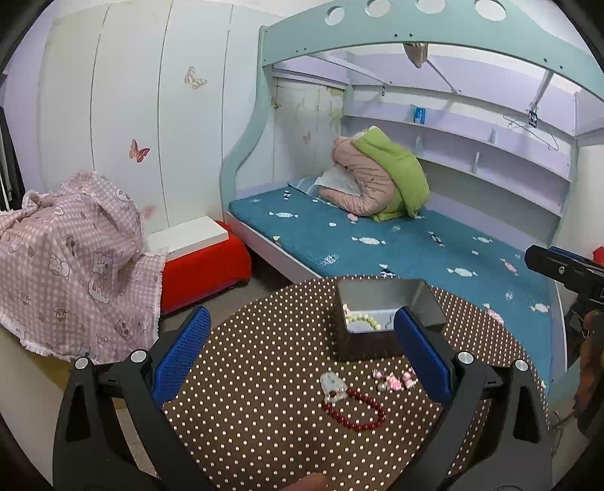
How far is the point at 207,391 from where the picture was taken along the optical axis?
221 millimetres

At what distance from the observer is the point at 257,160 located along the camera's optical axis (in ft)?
4.885

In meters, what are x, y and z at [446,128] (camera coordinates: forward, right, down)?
(1.257, 1.021, -0.810)

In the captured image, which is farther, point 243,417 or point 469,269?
point 469,269

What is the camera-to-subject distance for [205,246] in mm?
1156

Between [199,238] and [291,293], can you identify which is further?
[199,238]

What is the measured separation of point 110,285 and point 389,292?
88.9 centimetres

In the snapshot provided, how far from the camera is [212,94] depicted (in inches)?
42.71

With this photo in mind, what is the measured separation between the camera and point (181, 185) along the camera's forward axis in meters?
1.213

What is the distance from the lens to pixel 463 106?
1.107 metres

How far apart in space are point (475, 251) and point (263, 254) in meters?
1.216

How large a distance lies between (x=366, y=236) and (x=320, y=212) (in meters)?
0.350

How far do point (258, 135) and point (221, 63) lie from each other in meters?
0.561

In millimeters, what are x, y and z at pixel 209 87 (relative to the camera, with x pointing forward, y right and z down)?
(1048, -538, -901)

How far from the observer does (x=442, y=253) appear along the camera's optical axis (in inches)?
41.17

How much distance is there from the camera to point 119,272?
800 millimetres

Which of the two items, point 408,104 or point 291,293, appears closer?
point 291,293

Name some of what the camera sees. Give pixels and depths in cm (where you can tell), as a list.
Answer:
- red stool (206, 264): 114.7 cm
- red bead bracelet (356, 412)
- white pendant (332, 383): 23.8 cm
- pale bead bracelet (364, 321)
- dark metal box (381, 302): 34.4 cm
- teal blanket (396, 242): 113.2 cm
